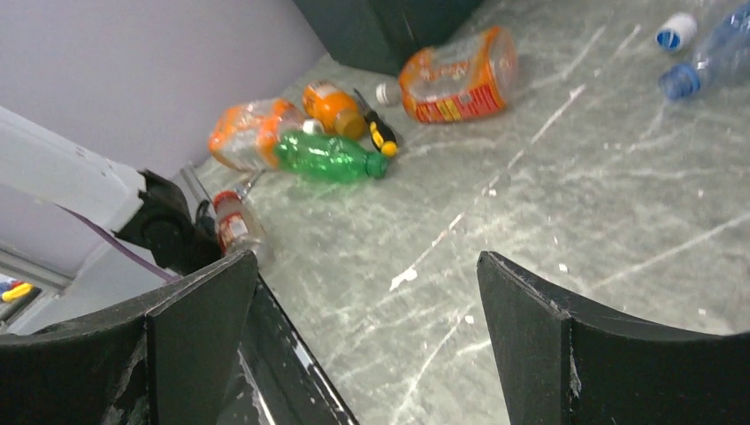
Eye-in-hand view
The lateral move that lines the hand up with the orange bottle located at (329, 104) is 0.072 metres to the left.
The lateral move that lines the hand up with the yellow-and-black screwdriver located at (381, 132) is 0.004 metres to the right.
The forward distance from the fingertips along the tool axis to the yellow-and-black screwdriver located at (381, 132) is 0.327 metres.
